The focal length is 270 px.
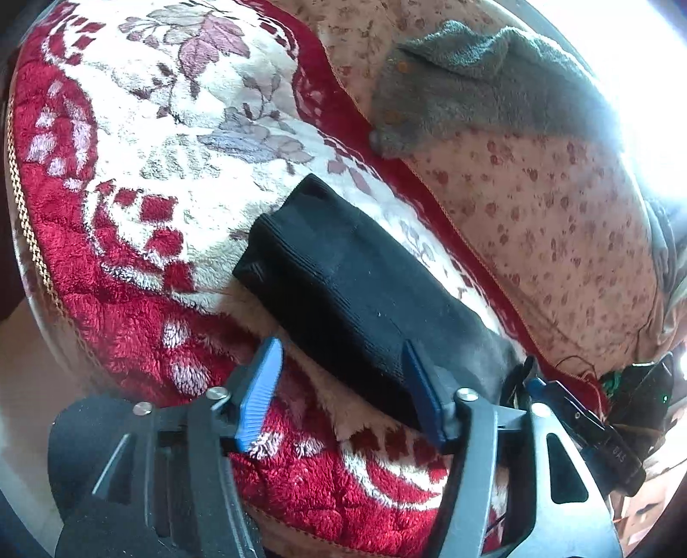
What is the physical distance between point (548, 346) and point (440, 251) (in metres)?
0.46

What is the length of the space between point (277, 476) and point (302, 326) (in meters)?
0.09

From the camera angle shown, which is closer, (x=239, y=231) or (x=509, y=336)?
(x=239, y=231)

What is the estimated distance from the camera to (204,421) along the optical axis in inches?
2.34

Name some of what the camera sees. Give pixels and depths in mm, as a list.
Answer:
- black ribbed pants (344, 283): 144 mm
- grey fleece garment (473, 85): 353 mm
- pink floral quilt (559, 206): 430 mm

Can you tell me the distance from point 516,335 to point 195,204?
0.53 m

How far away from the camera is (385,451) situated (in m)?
0.16

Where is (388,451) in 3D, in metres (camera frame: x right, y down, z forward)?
(0.033, 0.125, 0.160)

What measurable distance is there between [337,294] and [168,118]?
0.809 feet

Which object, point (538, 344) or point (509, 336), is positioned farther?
point (538, 344)

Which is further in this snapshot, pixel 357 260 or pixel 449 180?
pixel 449 180

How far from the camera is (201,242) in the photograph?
155 millimetres

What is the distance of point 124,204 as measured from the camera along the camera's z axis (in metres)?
0.14

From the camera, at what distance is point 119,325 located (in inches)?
4.28

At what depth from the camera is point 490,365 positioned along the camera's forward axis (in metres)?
0.24

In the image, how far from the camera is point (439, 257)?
34.2cm

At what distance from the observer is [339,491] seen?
13.2cm

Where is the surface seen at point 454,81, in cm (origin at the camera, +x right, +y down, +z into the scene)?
(20.5, -36.3, 35.6)
